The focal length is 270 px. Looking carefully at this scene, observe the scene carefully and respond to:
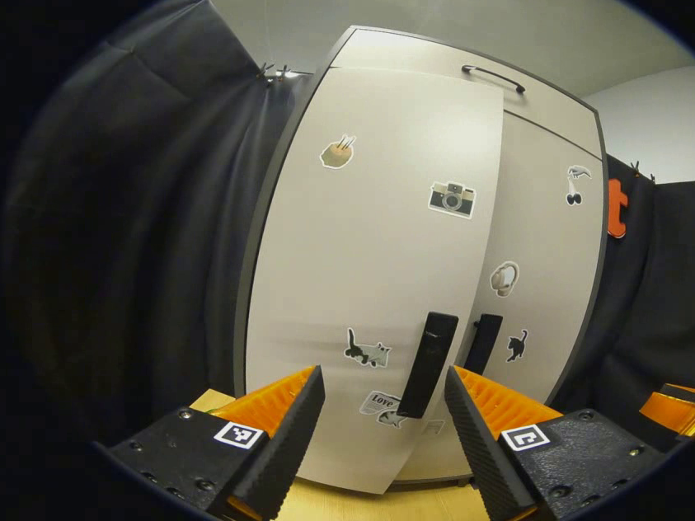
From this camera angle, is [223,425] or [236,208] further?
[236,208]

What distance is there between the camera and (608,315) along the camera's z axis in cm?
43.3

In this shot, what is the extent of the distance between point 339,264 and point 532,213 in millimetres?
229

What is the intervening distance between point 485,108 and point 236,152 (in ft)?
2.338

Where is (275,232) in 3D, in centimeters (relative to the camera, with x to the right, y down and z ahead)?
(-6.6, -2.8, 23.4)

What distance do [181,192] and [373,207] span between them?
24.73 inches

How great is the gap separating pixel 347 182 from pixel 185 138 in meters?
0.616

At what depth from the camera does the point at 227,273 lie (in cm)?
68.9

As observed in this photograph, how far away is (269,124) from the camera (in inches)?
27.22

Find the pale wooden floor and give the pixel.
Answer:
[372,518]

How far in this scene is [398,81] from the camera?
207mm

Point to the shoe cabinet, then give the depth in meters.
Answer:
[429, 267], 0.203 meters

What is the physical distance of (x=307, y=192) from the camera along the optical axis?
0.744 ft

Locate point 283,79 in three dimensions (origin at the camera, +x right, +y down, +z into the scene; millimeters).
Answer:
(-255, -697, 689)

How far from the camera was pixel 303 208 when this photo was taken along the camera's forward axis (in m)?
0.228

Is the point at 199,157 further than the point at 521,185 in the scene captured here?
Yes

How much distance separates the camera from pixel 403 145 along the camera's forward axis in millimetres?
206

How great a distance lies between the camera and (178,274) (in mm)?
622
